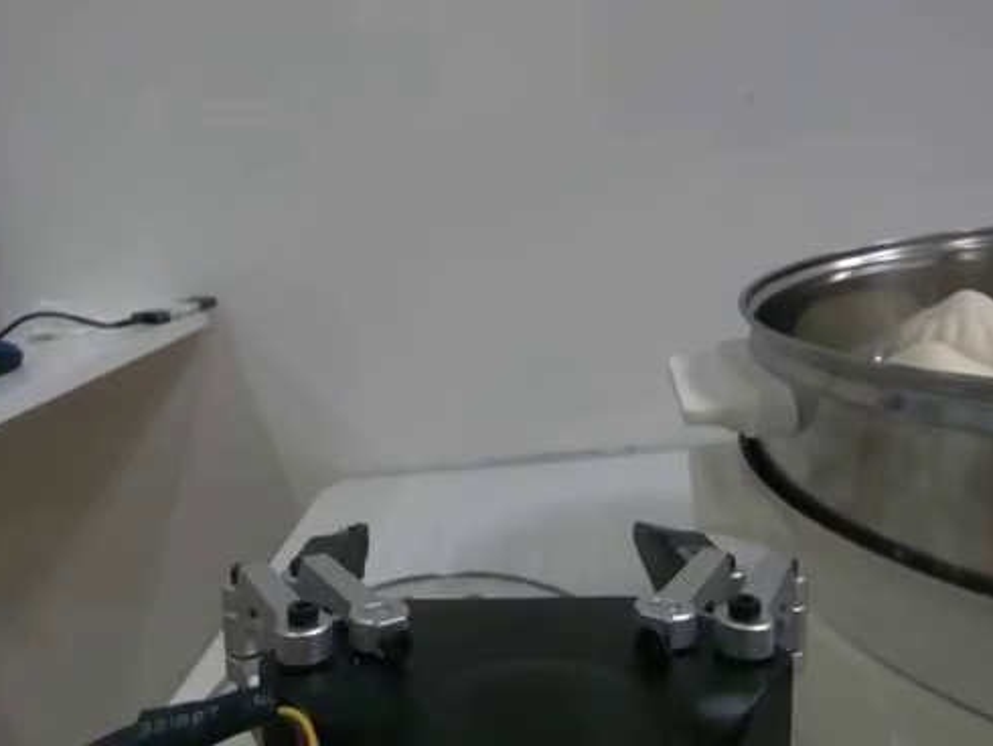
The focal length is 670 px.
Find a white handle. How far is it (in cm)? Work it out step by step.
Pixel: (734, 398)
Opposite edges: (682, 409), (782, 381)
Span in pixels = √((782 - 682)² + (409 - 381)²) = 104 px
True span ≈ 4.2 cm
Depth = focal length · true span / span in pixels = 670 · 4.2 / 104 = 27.1 cm
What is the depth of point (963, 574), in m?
0.220
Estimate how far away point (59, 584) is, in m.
0.878
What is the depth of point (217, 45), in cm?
63.8
